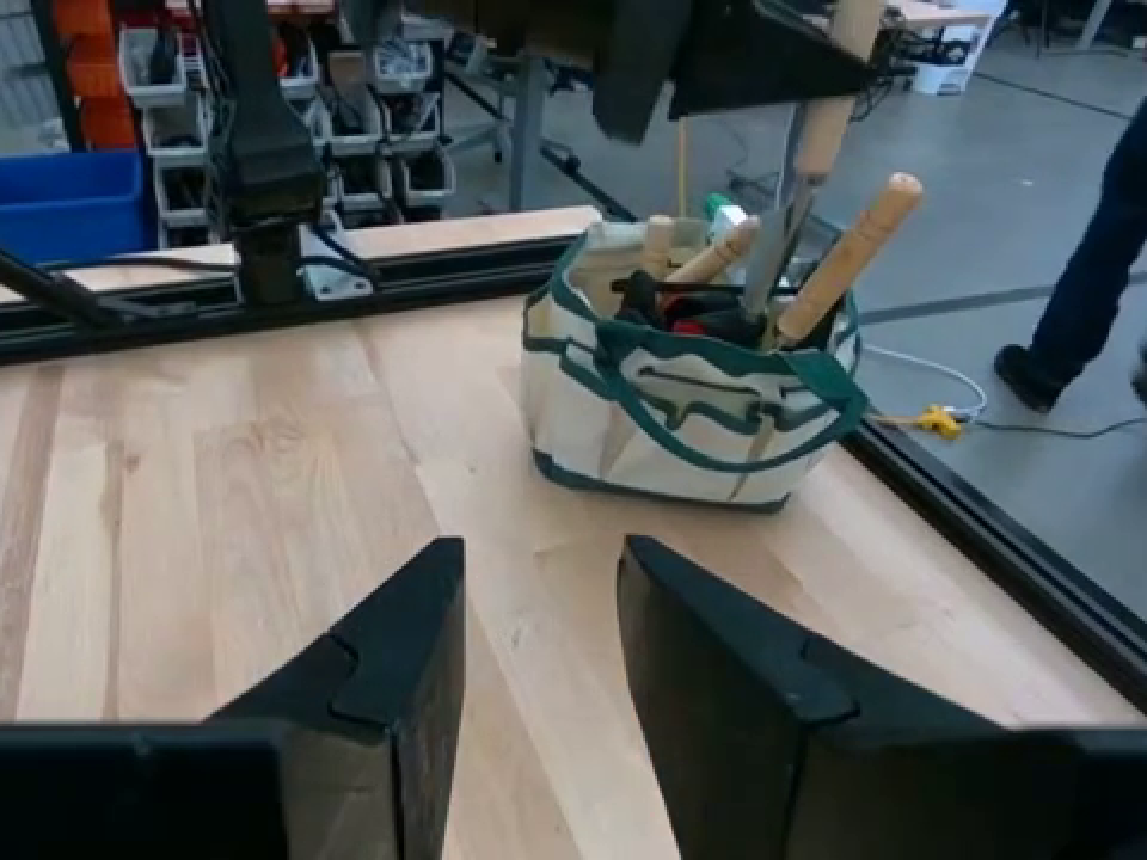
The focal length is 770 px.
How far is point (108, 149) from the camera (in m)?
2.420
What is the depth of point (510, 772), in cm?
35.0
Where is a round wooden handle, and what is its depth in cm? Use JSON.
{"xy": [849, 259], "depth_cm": 35.7}
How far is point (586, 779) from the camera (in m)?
0.349
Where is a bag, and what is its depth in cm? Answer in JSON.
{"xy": [675, 416], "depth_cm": 42.9}
